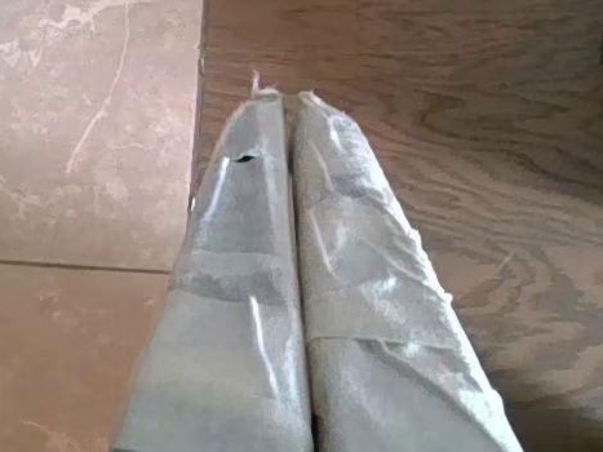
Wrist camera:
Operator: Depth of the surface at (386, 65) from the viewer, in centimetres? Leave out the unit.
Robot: 70.6
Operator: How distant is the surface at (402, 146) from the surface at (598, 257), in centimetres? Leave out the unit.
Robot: 18.0
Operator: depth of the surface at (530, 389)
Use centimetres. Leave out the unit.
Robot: 68.2
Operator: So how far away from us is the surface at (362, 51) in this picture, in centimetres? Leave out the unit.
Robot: 70.6
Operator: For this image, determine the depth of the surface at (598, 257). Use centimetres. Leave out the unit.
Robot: 69.9
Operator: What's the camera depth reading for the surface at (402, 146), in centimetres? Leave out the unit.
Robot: 69.8
